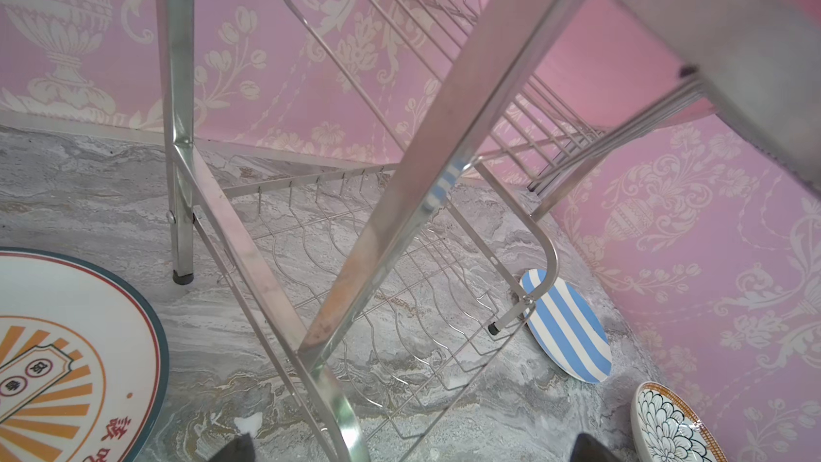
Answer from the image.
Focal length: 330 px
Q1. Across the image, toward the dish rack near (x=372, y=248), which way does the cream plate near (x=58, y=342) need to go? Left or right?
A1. Right.

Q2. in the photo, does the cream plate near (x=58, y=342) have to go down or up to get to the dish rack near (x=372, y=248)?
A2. Up.

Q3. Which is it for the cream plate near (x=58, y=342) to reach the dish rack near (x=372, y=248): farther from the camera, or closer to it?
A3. Closer.

